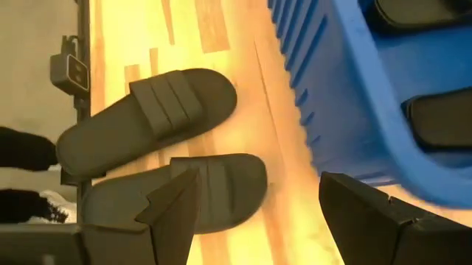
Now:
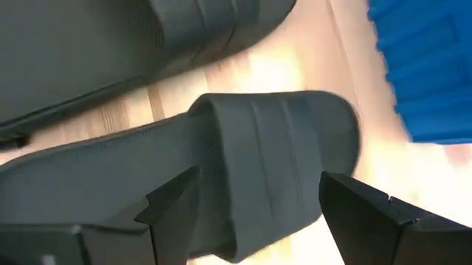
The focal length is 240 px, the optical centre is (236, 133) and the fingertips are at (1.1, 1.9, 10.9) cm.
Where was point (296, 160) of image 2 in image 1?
[213, 190]
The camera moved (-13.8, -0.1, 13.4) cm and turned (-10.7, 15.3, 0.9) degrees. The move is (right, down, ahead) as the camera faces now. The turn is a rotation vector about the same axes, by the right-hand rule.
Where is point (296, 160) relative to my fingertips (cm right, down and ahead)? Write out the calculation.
Same point in image 1: (213, 190)
Lens distortion: small
Corrected for the turn = (213, 190) rotated by (10.7, -15.3, -0.9) degrees = (147, 147)
Parallax in x = 147 - 296 = -149 px
Pixels from centre = 147 - 236 = -89 px
Depth = (focal length × move right - pixels from centre × move ahead) / parallax = (240 × (-13.8) - (-89) × 13.4) / (-149) = (-3312 - (-1192.6)) / (-149) = -2119.4 / (-149) = 14.2 cm
Right of the camera = (x - centre x) × depth / focal length = (296 - 236) × 14.2 / 240 = 3.5 cm
Down from the camera = (y - centre y) × depth / focal length = (160 - 133) × 14.2 / 240 = 1.6 cm
From the fingertips = (right, down, depth) - fingertips = (3.5, 1.6, 14.2) - (1.1, 1.9, 10.9) = (2.4, -0.3, 3.3) cm
Between the fingers? no
